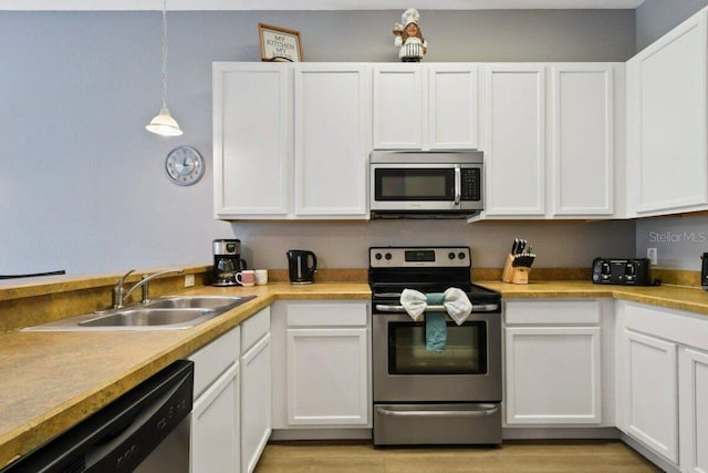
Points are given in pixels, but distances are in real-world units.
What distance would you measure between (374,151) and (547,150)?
42.6 inches

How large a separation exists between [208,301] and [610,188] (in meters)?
2.47

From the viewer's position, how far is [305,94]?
252 centimetres

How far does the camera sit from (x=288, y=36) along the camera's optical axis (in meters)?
2.68

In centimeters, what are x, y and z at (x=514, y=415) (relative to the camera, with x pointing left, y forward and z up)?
(-89, 223, -100)

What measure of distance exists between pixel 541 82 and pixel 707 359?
1.72m

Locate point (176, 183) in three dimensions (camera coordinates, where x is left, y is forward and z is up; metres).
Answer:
(1.28, 2.89, 0.38)

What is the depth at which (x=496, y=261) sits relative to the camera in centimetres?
285

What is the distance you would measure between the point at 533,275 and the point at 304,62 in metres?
2.16

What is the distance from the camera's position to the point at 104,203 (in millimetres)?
2906

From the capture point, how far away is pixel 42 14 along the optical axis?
289cm

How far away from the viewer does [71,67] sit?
2.90 m

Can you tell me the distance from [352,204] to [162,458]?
71.1 inches

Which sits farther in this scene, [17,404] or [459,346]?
[459,346]

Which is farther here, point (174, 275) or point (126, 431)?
point (174, 275)

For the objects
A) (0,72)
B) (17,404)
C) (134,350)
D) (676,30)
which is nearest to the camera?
(17,404)

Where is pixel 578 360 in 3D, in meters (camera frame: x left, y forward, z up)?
(-1.24, 2.22, -0.69)

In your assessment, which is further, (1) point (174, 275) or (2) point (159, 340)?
(1) point (174, 275)

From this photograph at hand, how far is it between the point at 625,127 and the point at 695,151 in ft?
1.95

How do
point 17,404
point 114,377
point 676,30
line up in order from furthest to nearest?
point 676,30, point 114,377, point 17,404

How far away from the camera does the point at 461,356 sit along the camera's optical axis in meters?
2.22

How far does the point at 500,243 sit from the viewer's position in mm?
2859

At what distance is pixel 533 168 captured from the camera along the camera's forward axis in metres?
2.51
